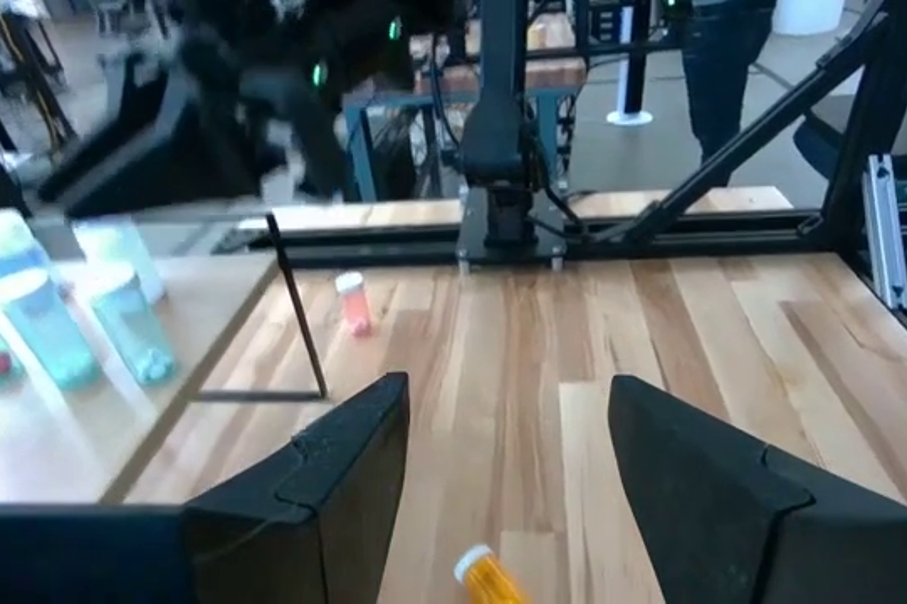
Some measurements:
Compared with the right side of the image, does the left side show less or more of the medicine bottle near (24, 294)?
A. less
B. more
B. more
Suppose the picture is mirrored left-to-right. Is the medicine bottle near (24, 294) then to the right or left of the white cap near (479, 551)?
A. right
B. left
A. right
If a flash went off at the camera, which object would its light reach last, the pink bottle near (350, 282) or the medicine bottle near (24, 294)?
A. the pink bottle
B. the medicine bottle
A. the pink bottle
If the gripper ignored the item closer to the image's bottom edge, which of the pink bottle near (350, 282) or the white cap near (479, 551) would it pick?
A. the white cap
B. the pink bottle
B. the pink bottle
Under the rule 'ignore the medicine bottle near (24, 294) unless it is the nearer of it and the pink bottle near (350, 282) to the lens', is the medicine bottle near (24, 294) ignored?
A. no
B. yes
A. no
